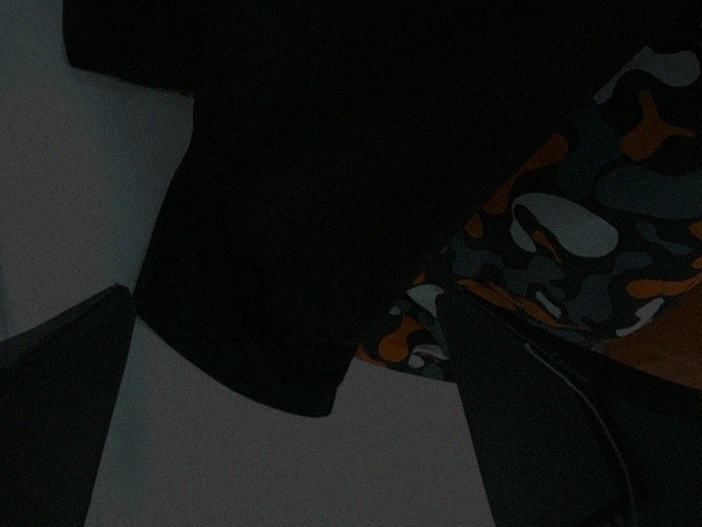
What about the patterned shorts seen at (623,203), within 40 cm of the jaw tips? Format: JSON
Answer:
{"value": true}
